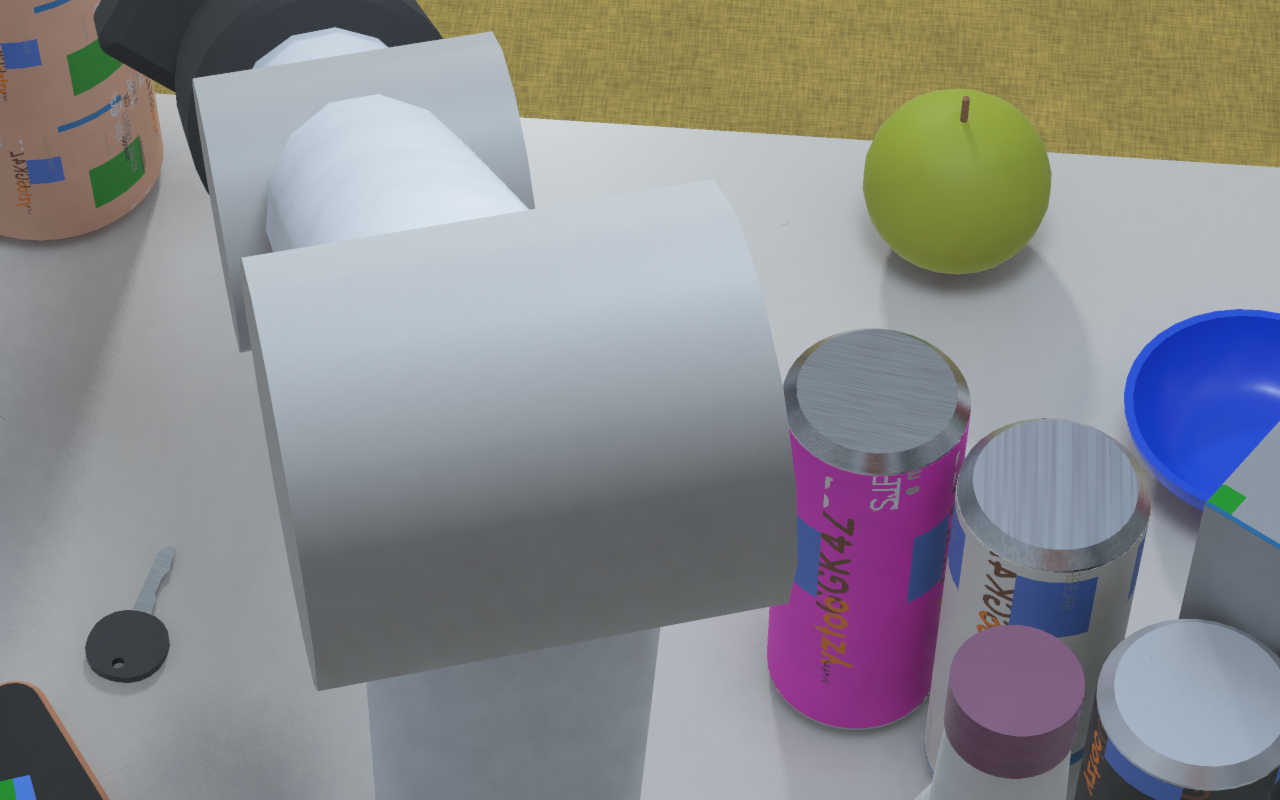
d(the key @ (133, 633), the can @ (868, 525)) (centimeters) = 24.8
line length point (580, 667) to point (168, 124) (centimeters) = 67.6
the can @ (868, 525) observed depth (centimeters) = 88.0
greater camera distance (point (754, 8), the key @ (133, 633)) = point (754, 8)
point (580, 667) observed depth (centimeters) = 48.9
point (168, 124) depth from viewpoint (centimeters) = 113.0
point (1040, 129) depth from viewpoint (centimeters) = 212.9
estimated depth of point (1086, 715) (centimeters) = 90.3
